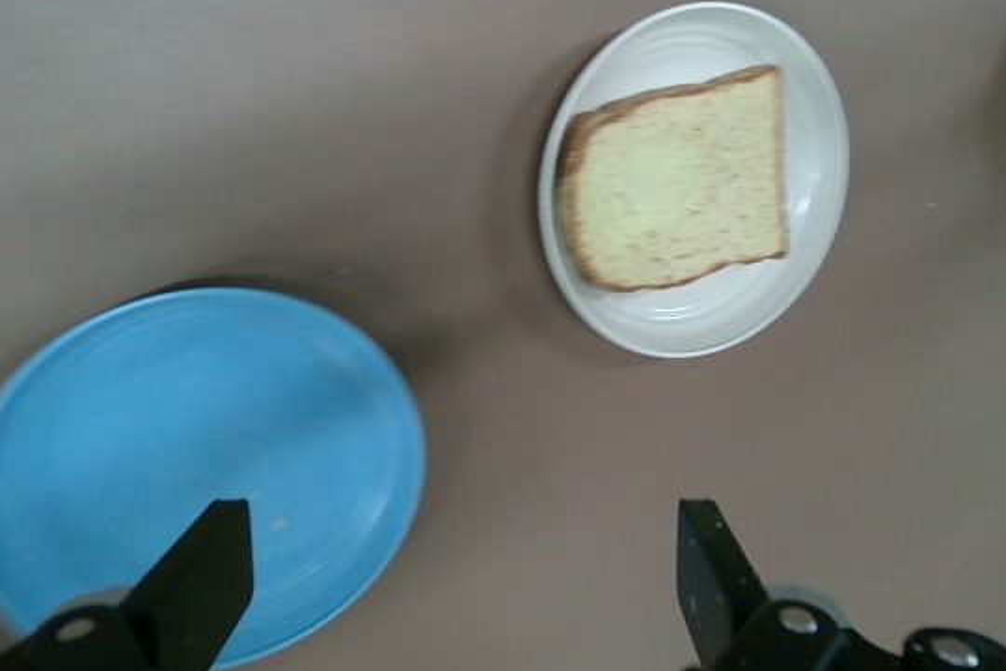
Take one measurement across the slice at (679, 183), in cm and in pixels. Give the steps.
True size ≈ 11.1 cm
Edges: (658, 89), (701, 276)
Size in pixels = √((701 - 658)² + (276 - 89)²) = 192 px
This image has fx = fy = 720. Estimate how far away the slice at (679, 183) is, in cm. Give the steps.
Distance = focal length × true size / size in pixels = 720 × 11.1 / 192 = 41.6 cm
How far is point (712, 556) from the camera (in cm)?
12.4
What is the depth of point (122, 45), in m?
0.310
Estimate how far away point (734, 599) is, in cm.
11.4
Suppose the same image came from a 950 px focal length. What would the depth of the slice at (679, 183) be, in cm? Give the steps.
Distance = focal length × true size / size in pixels = 950 × 11.1 / 192 = 54.9 cm
